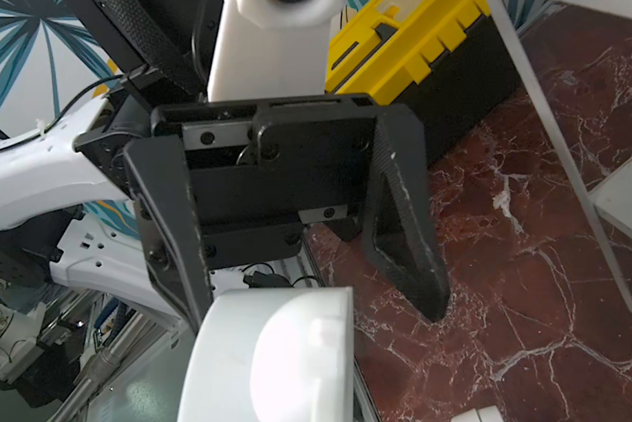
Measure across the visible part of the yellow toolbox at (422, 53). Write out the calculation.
Physical size ~ 21.6 cm
Endpoints: (369, 2), (485, 114)
Size in pixels = sqrt((485 - 369)**2 + (114 - 2)**2) = 161 px
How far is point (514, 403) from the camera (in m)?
0.43
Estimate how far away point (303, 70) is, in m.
0.20
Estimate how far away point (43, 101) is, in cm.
64.9
